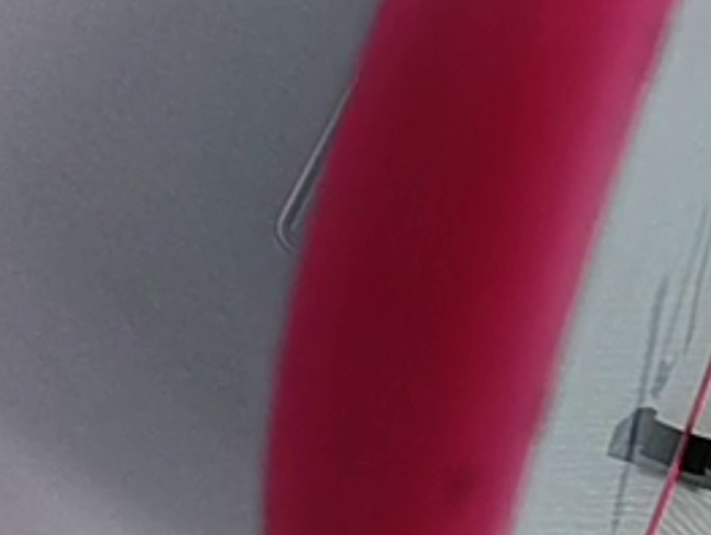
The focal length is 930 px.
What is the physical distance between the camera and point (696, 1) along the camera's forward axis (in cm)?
35.9

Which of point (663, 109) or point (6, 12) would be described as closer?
point (6, 12)

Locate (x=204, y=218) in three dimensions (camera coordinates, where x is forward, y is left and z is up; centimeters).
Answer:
(29.7, 4.9, 1.5)

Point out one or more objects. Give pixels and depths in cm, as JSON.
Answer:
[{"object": "whiteboard", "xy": [622, 289], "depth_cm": 31.2}]

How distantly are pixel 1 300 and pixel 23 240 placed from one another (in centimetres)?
2.0

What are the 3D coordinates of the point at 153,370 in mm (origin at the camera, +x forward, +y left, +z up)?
(281, 63, -32)

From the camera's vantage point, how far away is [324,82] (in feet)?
1.047

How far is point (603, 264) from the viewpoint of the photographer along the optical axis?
0.314 metres

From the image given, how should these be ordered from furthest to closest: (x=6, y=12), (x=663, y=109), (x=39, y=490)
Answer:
(x=663, y=109)
(x=6, y=12)
(x=39, y=490)

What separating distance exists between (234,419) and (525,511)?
9.5 cm

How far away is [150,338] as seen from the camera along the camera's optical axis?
28.3 centimetres

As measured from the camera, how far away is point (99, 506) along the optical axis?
0.871 feet

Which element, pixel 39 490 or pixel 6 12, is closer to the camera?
pixel 39 490

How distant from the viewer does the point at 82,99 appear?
0.995ft

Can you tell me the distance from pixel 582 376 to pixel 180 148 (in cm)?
15.3

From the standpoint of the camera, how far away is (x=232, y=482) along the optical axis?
0.898 feet

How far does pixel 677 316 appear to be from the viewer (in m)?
0.312
